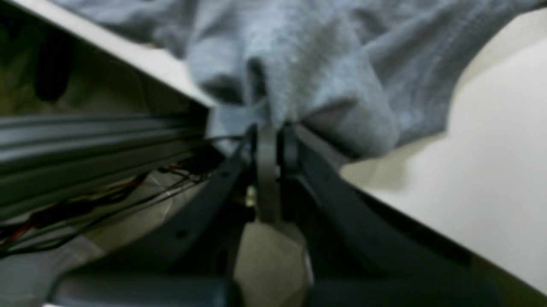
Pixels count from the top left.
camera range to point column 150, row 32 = 7 inches
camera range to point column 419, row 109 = 6 inches
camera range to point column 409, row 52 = 6 inches
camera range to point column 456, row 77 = 6 inches
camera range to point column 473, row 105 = 6 inches
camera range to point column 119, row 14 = 7 inches
